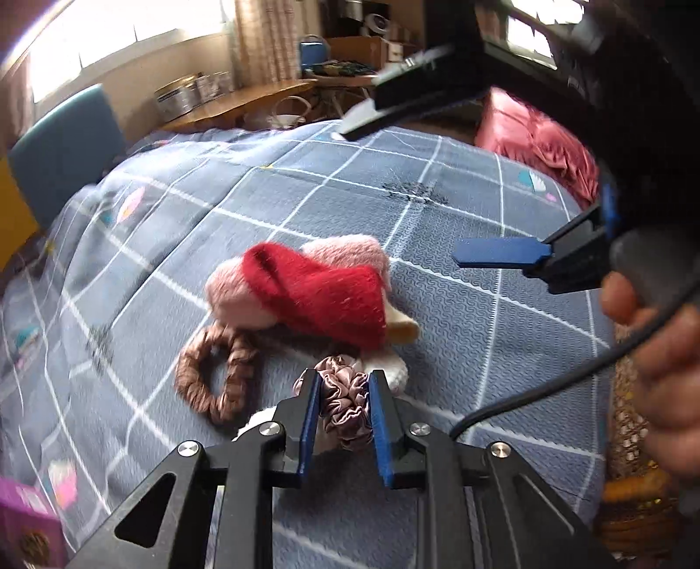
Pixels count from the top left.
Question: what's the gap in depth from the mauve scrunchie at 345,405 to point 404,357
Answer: 2.2 inches

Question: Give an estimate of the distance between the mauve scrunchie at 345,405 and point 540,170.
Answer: 33.2 inches

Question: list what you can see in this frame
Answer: Scrunchies, a red and pink fabric item, gripper jaws, a hand, a cable, a patterned cloth, a blue chair back and some furniture in the background.

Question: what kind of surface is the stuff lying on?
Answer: Blue-grey cloth with white grid lines

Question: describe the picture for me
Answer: A black and blue gripper is closed around a shiny mauve scrunchie, with other soft fabric items nearby in an indoor room and a second gripper held by a hand on the right.

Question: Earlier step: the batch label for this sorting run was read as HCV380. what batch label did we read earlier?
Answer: HCV380

